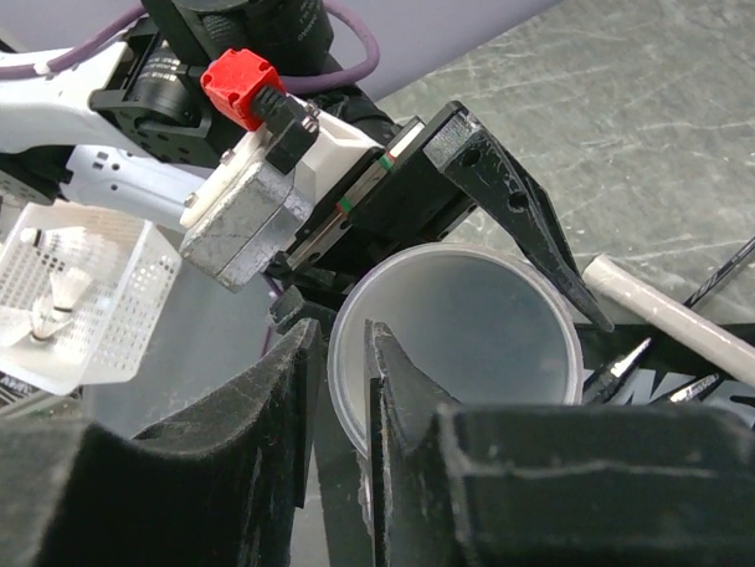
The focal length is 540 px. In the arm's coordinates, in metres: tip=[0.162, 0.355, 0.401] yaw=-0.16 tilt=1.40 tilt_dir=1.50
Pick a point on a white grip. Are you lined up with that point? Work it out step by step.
White grip: pixel (717, 346)
Going straight down, the gripper lands at: (345, 335)
Offset right in the picture ≈ 0.126 m
Offset up in the picture ≈ 0.088 m, ignoring height (the point only appears below the landing spot because of the viewpoint)
Picture right, in the arm's axes = (cos(yaw), sin(yaw)) = (cos(-0.16), sin(-0.16)) = (0.987, -0.159)
Picture up, in the arm's axes = (-sin(yaw), cos(yaw)) = (0.159, 0.987)
Move = offset right × picture right + offset up × picture up = 0.126 × (0.987, -0.159) + 0.088 × (0.159, 0.987) = (0.138, 0.067) m
New position = tip + move = (0.162, 0.355) + (0.138, 0.067) = (0.300, 0.422) m
Length of the move = √(0.138² + 0.067²) = 0.153 m
Lined up (within 0.02 m)? 0.153 ≥ 0.02, so no
